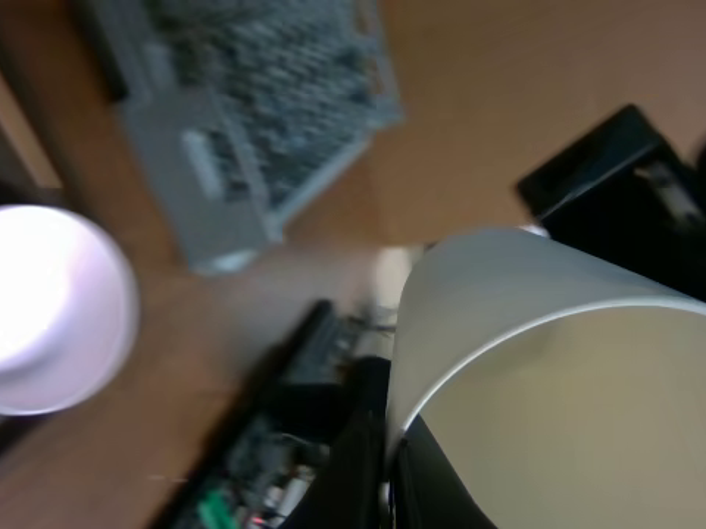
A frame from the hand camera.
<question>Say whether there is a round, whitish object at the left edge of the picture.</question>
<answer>Yes, a round, whitish object is at the left edge.</answer>
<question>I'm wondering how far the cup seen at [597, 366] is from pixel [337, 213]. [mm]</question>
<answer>686mm.</answer>
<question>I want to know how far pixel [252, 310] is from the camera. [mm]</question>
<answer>547mm.</answer>
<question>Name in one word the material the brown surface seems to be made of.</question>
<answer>Wood</answer>
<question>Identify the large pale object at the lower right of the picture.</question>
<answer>A white cup</answer>
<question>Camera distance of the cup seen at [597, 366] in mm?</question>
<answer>117mm.</answer>
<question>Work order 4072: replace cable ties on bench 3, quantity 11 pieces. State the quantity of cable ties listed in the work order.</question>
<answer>The work order lists 11 pieces.</answer>
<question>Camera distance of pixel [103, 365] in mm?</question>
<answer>313mm.</answer>
